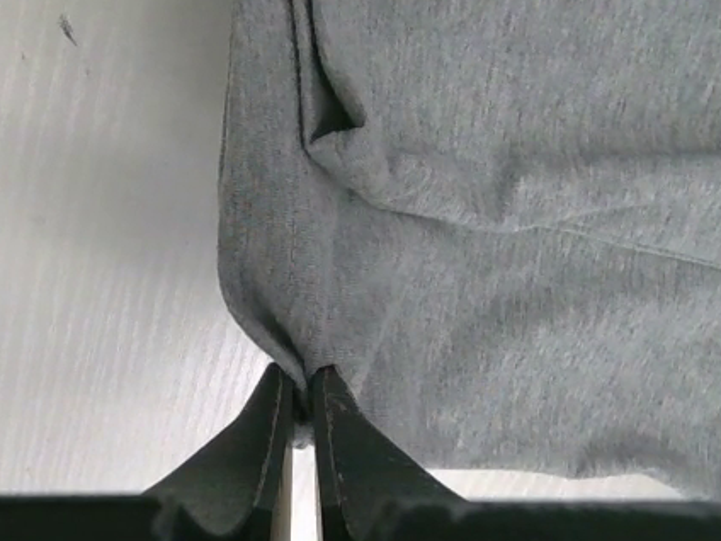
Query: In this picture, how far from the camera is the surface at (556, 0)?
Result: Roughly 18 centimetres.
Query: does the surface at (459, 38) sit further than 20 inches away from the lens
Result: nope
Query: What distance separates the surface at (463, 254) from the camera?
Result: Maybe 19 centimetres.
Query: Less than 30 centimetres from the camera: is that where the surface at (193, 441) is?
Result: yep
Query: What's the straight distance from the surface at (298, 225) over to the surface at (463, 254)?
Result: ~5 centimetres
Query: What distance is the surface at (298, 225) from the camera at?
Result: The surface at (298, 225) sits about 17 centimetres away.
